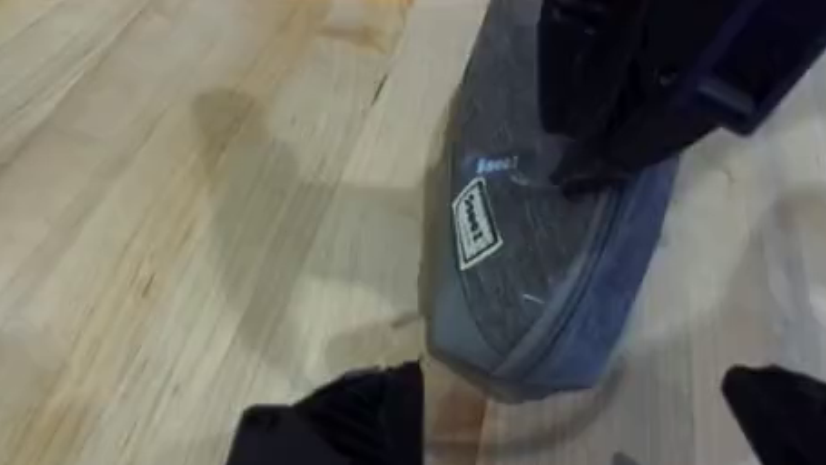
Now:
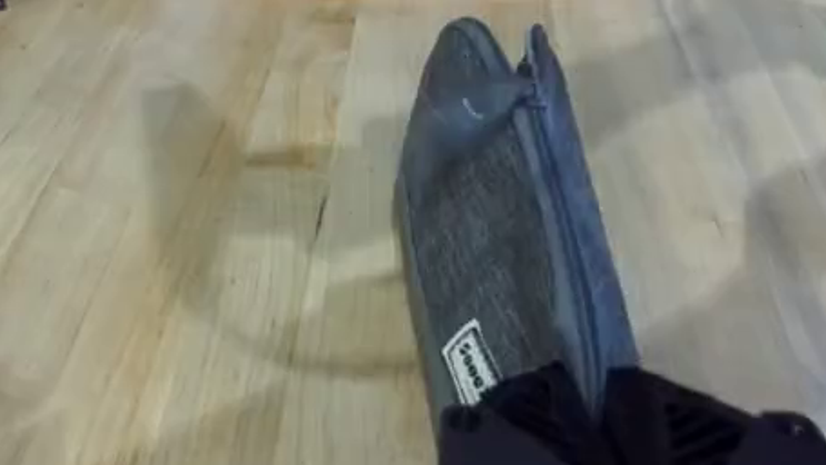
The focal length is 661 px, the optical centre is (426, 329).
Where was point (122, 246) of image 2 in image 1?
[201, 73]
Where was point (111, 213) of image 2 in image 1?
[196, 45]
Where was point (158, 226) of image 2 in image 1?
[236, 65]
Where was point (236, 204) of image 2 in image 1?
[307, 63]
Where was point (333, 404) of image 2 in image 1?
[361, 235]
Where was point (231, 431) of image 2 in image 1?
[270, 235]
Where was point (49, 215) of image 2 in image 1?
[142, 34]
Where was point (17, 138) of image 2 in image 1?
out of view
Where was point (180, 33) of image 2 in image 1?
out of view
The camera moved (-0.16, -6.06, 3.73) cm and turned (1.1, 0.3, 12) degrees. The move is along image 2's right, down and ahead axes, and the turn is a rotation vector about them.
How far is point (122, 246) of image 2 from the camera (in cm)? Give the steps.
In image 1: (201, 73)
Lens distortion: small
Without the rotation = (201, 73) rotated by (-1.1, -0.3, -12) degrees = (152, 139)
Shift in y = 139 - 246 = -107 px
Pixels from centre = 139 - 329 = -190 px
Depth = (focal length * move down - pixels from centre * move ahead) / shift = (661 * (-6.06) - (-190) * 3.73) / (-107) = (-4005.66 - (-708.7)) / (-107) = -3296.96 / (-107) = 30.8 cm
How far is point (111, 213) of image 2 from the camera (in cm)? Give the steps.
In image 1: (196, 45)
Lens distortion: small
Without the rotation = (196, 45) rotated by (-1.1, -0.3, -12) degrees = (141, 113)
Shift in y = 113 - 213 = -100 px
Pixels from centre = 113 - 329 = -216 px
Depth = (focal length * move down - pixels from centre * move ahead) / shift = (661 * (-6.06) - (-216) * 3.73) / (-100) = (-4005.66 - (-805.68)) / (-100) = -3199.98 / (-100) = 32.0 cm
